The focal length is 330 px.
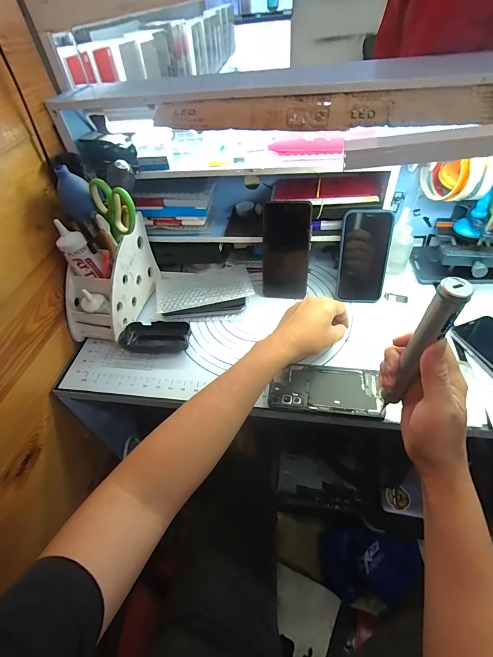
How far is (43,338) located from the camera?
0.47 meters

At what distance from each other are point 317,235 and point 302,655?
0.68 metres

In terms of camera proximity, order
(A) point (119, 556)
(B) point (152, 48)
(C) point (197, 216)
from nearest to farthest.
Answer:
(A) point (119, 556) < (C) point (197, 216) < (B) point (152, 48)

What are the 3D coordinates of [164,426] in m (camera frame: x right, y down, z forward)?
(-0.090, 0.108, 0.359)

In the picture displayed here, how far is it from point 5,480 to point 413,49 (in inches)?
31.34

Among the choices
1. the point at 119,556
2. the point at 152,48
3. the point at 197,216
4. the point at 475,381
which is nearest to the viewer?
the point at 119,556

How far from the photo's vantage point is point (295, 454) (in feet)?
2.78

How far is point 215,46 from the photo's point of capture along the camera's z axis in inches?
52.47

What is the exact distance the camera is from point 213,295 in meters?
0.56

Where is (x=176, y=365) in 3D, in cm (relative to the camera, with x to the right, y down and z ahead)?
(-10.8, 5.7, 50.6)

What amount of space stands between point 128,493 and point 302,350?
24.8 centimetres

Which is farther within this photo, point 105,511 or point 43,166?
point 43,166

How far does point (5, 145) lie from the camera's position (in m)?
0.40

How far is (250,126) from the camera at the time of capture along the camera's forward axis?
397 mm

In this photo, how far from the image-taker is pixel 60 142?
0.48 metres

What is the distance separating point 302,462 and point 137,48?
1.05 meters

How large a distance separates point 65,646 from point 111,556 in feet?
0.18

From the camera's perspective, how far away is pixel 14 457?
43.2 cm

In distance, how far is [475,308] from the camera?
53.2cm

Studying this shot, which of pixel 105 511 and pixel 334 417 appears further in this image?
pixel 334 417

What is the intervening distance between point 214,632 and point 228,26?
2.11 meters

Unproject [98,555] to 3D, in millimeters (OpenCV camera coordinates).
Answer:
(-119, 183, 262)

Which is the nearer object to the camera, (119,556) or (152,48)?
(119,556)
